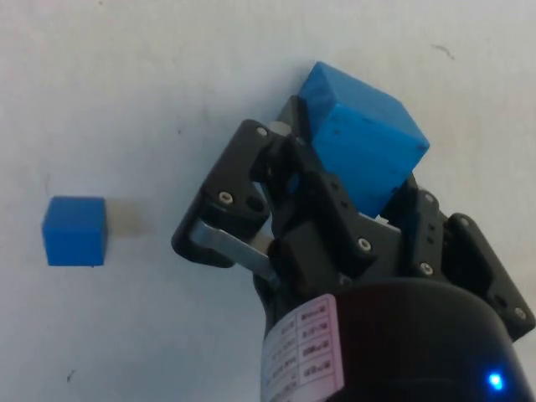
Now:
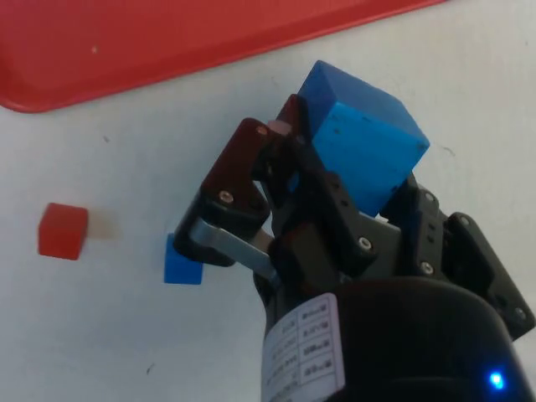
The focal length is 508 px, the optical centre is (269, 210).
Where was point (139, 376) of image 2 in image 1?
[58, 386]
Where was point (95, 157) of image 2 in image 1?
out of view
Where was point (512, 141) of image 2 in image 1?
out of view
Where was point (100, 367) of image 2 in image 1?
[4, 378]
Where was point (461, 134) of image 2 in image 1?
[462, 23]
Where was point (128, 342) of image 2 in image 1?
[33, 345]
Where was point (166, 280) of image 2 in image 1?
[51, 262]
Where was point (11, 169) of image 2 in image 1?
out of view
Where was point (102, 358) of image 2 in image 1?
[4, 366]
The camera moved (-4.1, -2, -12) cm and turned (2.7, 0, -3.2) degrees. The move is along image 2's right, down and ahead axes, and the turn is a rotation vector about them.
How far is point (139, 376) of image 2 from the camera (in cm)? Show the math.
Same point in image 1: (58, 386)
Lens distortion: small
Without the rotation = (58, 386) rotated by (-2.7, 0, 3.2) degrees = (44, 401)
Parallax in x = 44 − 139 = -95 px
Pixels from centre = 44 − 269 = -225 px
Depth = (focal length × move right − pixels from centre × move ahead) ÷ parallax = (508 × (-4.1) − (-225) × (-12)) ÷ (-95) = (-2082.8 − 2700) ÷ (-95) = -4782.8 ÷ (-95) = 50.3 cm
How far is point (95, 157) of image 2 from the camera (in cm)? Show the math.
Same point in image 1: out of view, so can't triangulate
Depth by eye ≈ 37.1 cm
